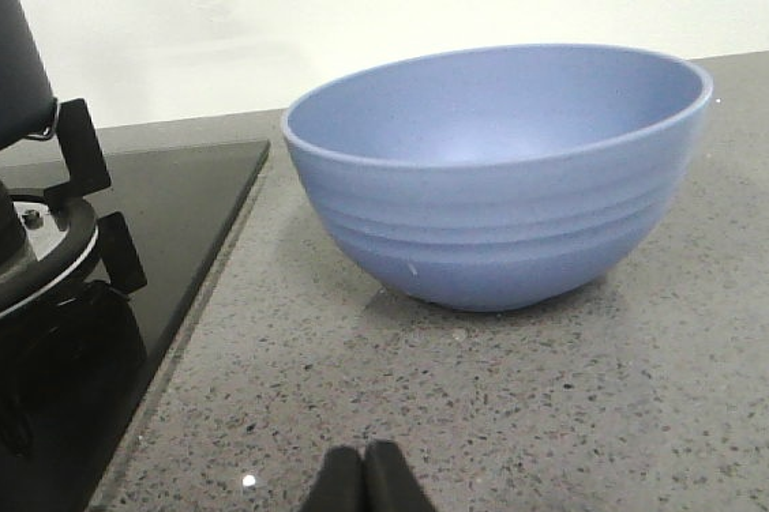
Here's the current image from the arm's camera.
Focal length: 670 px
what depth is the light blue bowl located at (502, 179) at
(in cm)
about 18.2 cm
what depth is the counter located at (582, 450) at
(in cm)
about 18.8 cm
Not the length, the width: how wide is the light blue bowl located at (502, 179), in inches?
about 4.8 in
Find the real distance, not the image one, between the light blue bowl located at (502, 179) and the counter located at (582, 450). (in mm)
about 79 mm
